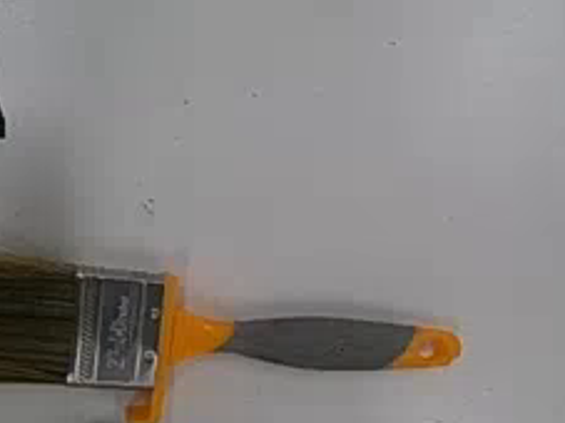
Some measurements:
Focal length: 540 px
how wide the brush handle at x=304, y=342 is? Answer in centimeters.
roughly 2.2 cm
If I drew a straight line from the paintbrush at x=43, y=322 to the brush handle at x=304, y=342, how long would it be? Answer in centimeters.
roughly 10.9 cm
